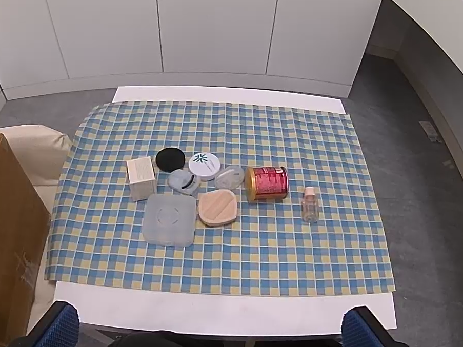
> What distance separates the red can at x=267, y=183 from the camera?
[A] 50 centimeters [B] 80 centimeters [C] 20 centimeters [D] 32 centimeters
[A] 50 centimeters
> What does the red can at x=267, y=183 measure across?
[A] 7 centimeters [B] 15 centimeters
[A] 7 centimeters
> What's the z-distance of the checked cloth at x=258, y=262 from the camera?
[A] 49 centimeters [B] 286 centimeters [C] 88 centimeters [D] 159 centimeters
[A] 49 centimeters
